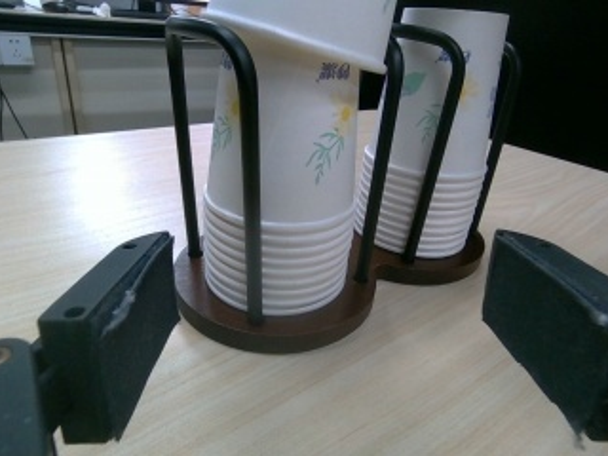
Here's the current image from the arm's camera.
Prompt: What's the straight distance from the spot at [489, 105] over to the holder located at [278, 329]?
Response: 157 mm

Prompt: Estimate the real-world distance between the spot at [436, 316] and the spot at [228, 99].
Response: 149 mm

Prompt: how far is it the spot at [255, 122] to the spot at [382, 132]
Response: 69 mm

